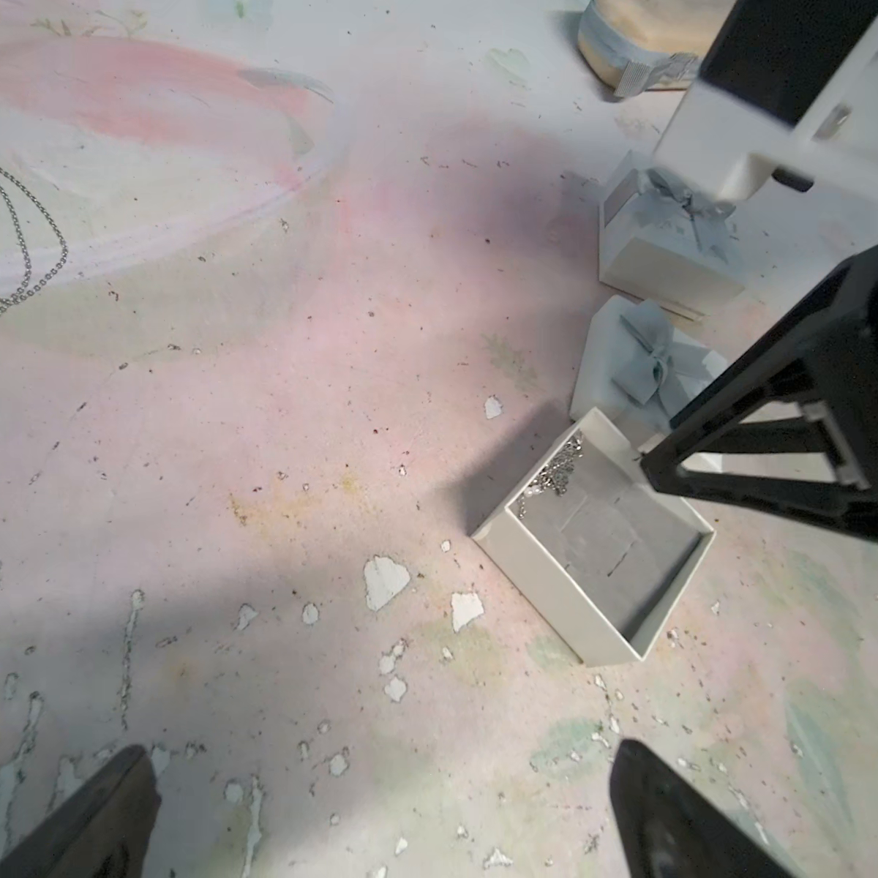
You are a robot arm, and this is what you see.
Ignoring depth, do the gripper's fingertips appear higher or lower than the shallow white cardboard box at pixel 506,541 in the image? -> lower
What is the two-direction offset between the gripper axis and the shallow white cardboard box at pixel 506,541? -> 5.1 centimetres right / 2.6 centimetres down
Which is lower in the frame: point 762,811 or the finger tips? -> point 762,811
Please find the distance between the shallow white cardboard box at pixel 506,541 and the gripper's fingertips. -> about 11.8 centimetres
